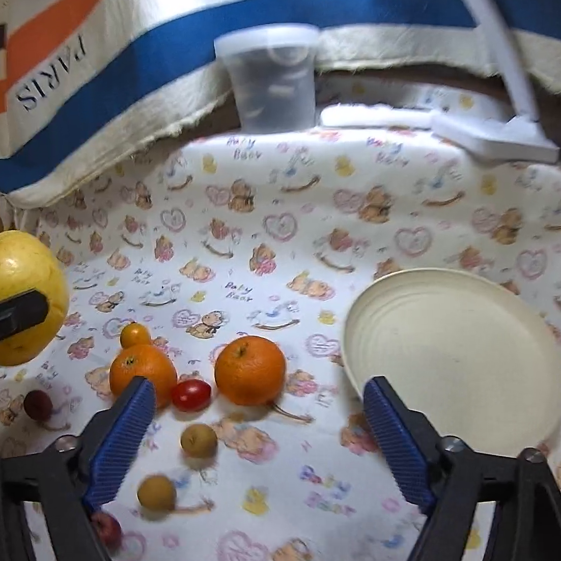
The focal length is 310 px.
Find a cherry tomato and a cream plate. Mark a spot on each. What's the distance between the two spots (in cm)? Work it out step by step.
Cherry tomato: pixel (191, 395), depth ≈ 20.4 cm
Cream plate: pixel (458, 354), depth ≈ 21.0 cm
Offset across the image ≈ 20.6 cm
Depth offset = 21.0 - 20.4 = 0.6 cm
Distance = sqrt(offset across the image^2 + depth offset^2) = sqrt(20.6^2 + 0.6^2) = 20.6 cm
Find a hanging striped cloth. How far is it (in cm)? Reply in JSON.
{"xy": [107, 69], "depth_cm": 22.9}
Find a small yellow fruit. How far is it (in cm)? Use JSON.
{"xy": [134, 335], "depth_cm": 24.9}
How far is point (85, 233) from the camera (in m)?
0.419
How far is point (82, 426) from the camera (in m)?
0.201
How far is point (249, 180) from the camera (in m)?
0.288
